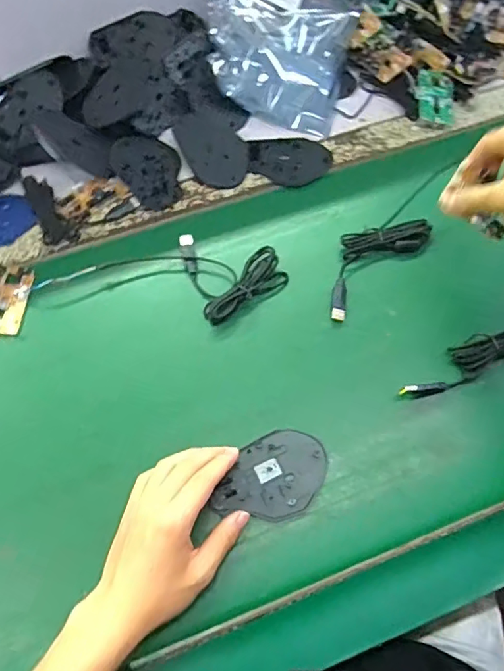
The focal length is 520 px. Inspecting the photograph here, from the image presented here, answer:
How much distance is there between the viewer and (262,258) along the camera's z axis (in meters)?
0.55

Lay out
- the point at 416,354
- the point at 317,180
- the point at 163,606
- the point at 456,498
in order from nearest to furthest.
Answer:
the point at 163,606, the point at 456,498, the point at 416,354, the point at 317,180

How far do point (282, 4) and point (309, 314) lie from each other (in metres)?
0.44

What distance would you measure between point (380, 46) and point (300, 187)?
25.7 centimetres

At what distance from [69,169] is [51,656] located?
49.2 centimetres

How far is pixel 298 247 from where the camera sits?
581 mm

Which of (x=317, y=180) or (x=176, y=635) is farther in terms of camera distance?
(x=317, y=180)

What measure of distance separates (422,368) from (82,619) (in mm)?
366

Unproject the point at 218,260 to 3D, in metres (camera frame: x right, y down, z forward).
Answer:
(-0.037, -0.083, 0.574)

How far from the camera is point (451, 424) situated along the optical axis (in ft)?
1.63

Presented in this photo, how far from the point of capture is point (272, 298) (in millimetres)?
557

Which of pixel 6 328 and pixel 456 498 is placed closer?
pixel 456 498

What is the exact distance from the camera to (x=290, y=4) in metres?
0.69

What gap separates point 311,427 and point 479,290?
244mm

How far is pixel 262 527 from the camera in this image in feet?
1.49

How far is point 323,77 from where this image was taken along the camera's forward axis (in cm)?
66.9

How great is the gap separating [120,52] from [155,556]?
0.61m

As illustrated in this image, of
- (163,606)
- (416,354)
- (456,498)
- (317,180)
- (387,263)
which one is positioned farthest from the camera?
(317,180)

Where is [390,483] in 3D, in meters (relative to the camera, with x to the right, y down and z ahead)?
(0.123, 0.132, 0.465)

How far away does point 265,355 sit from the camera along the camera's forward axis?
0.54 metres

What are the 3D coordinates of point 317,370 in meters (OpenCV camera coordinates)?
(0.066, 0.035, 0.523)

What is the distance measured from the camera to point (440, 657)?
488 millimetres

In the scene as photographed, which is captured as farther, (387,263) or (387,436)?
(387,263)
